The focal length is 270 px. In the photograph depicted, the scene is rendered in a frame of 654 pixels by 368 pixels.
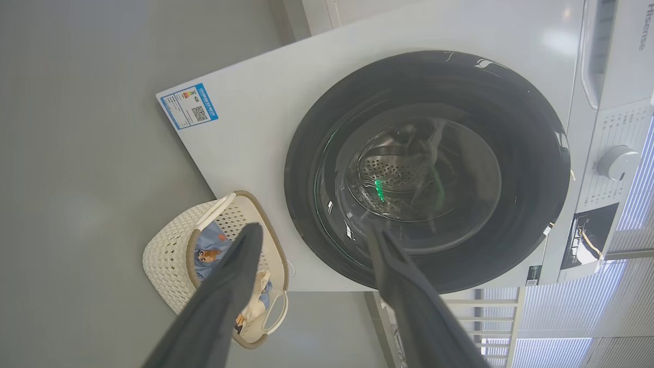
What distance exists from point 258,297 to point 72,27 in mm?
558

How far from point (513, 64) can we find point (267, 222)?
52.0 centimetres

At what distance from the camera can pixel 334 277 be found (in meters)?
0.678

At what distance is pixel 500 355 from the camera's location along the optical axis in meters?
1.983

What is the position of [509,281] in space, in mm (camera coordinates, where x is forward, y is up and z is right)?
(574, -211, 395)

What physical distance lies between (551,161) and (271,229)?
525 millimetres

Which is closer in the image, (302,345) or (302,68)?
(302,68)

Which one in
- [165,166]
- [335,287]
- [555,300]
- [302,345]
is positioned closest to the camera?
[165,166]

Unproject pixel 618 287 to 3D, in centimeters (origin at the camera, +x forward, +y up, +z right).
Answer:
(152.0, -61.7, 173.5)

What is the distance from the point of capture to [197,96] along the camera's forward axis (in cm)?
46.8

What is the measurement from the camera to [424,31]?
35.9 cm

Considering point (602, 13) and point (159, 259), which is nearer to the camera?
point (602, 13)

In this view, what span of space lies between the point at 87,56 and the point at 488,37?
59.5cm

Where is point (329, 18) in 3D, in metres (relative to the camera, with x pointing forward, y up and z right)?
(0.952, 0.600, 0.009)

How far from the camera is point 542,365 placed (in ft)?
6.526

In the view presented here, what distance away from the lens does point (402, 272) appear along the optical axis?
8.1 cm

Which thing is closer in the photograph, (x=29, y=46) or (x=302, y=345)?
(x=29, y=46)

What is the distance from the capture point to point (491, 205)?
48.5cm

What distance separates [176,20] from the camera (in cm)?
58.8

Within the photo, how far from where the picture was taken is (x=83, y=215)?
365 mm

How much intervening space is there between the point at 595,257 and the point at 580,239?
70 millimetres

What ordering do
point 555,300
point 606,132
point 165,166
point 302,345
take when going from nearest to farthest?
point 606,132 → point 165,166 → point 302,345 → point 555,300

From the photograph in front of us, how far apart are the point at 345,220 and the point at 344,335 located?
106.4 centimetres
